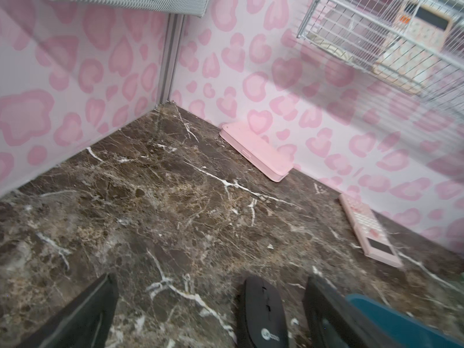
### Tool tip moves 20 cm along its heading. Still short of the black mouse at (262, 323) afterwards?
no

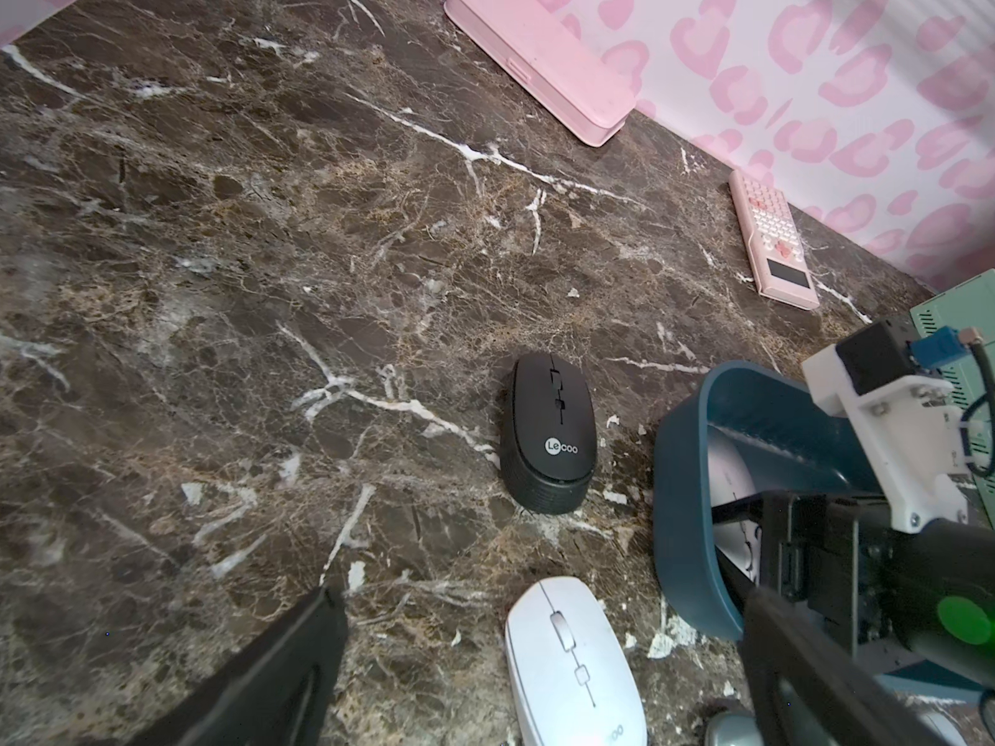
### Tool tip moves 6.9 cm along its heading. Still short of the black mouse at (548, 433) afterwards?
yes

